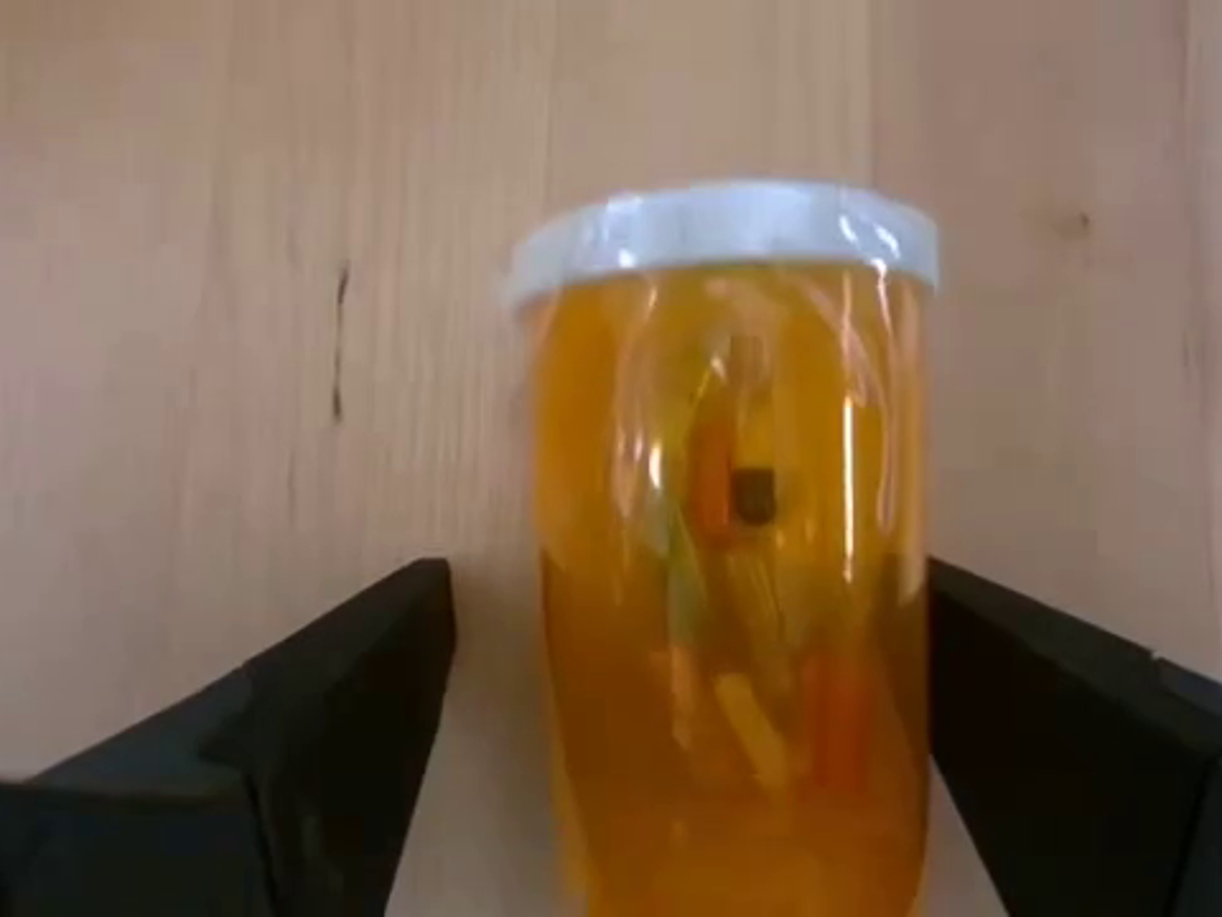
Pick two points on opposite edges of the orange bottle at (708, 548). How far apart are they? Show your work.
Real size ≈ 4.2 cm
Edges: (538, 548), (922, 548)
Size in pixels = 922 - 538 = 384 px
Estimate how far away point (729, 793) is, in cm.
8.1
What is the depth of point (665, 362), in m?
0.084
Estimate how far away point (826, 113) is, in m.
0.109
